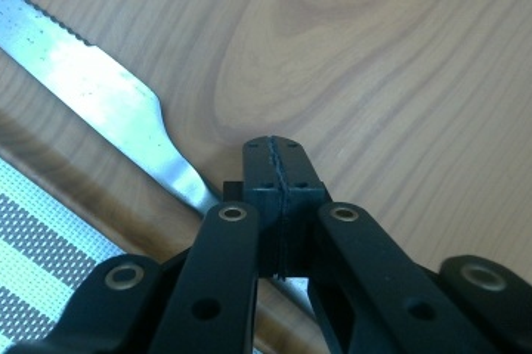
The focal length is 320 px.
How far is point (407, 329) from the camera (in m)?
0.045
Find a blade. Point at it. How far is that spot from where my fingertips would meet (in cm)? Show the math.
Where the fingertips would meet: at (275, 182), depth ≈ 11.2 cm
Blade: at (110, 99), depth ≈ 10.5 cm
Forward = object depth - fingertip depth = 10.5 - 11.2 = -0.7 cm
Right of the fingertips ≈ -5.5 cm
Down from the fingertips ≈ -2.8 cm
Total distance = sqrt(forward^2 + right^2 + down^2) = sqrt((-0.7)^2 + (-5.5)^2 + (-2.8)^2) = 6.2 cm
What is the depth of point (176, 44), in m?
0.110
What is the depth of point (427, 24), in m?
0.124
